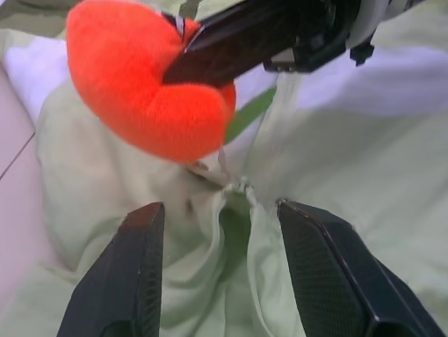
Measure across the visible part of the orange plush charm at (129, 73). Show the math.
Real span: about 7.9 cm
Endpoints: (68, 54), (233, 107)
Apparent span = sqrt((233 - 68)^2 + (107 - 54)^2) = 173 px
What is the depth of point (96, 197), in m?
0.209
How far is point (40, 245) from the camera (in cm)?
21.9
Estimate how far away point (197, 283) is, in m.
0.165
